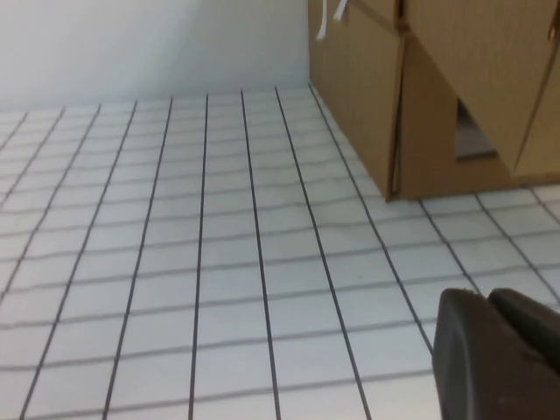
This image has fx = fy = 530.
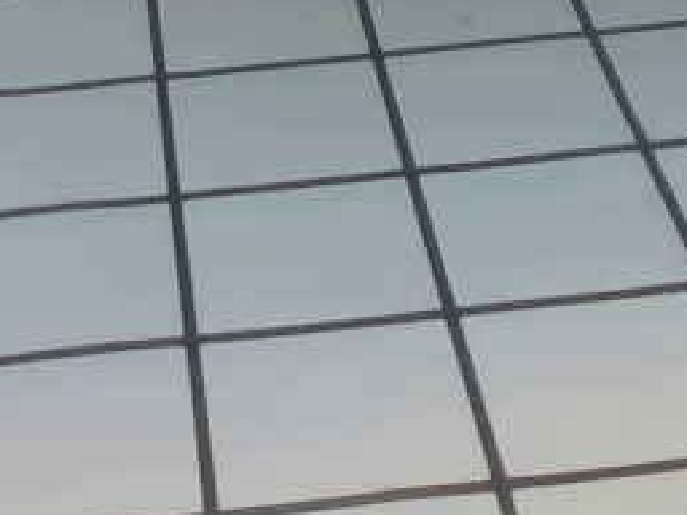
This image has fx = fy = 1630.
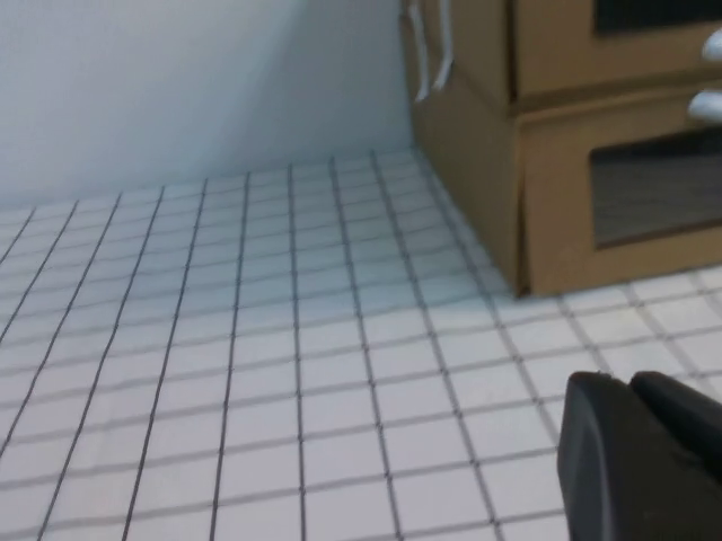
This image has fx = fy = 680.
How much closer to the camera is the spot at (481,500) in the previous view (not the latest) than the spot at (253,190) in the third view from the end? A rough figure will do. 21 cm
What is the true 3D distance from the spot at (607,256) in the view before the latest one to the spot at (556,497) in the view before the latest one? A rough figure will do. 5 cm
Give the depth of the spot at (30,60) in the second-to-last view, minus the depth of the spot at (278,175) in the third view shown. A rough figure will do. -36 cm
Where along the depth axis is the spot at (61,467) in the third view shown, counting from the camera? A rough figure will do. 39 cm
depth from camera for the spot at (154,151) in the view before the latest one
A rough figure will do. 31 cm
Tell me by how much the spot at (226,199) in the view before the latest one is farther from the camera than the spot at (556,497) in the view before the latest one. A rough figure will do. 5 cm
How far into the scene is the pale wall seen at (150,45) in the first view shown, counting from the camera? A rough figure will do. 63 cm
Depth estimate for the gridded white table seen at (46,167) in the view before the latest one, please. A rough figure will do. 31 cm
